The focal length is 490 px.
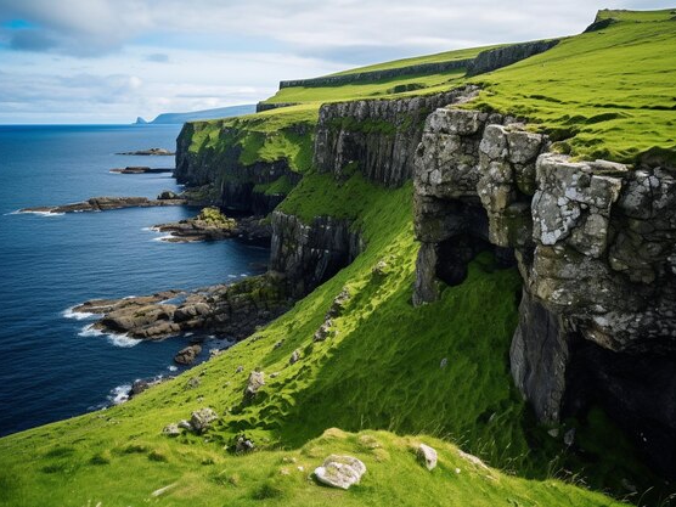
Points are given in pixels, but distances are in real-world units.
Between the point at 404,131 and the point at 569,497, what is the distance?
194 feet

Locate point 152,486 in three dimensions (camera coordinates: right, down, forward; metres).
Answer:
(-7.90, 9.97, 21.15)

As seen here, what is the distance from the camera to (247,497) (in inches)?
683

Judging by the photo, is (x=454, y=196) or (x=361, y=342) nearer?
(x=454, y=196)

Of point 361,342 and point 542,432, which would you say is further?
point 361,342

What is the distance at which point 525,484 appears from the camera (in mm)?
18740

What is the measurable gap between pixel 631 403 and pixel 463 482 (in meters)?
9.16

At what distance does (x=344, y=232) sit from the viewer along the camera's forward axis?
77756mm

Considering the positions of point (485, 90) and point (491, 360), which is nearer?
point (491, 360)

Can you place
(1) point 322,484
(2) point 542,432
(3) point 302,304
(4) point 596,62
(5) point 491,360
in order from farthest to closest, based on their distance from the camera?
(3) point 302,304 > (4) point 596,62 > (5) point 491,360 > (2) point 542,432 > (1) point 322,484

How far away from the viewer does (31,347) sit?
219ft

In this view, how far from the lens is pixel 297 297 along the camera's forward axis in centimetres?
7894

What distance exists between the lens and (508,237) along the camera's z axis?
24.5 meters

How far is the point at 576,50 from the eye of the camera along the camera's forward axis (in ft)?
230

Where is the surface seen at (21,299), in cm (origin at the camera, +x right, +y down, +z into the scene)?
(-5172, 755, 8168)

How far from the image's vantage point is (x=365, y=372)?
109 feet

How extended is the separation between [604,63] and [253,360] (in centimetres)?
4363

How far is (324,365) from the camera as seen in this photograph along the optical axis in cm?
3608

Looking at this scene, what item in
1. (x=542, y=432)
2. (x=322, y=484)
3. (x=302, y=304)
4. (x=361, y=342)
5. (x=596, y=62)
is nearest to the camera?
(x=322, y=484)

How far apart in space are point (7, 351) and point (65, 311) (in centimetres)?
1375

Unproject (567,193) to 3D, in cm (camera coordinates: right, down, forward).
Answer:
(923, -240, 1938)

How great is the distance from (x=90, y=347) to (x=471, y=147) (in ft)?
197

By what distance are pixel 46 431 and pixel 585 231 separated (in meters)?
44.6
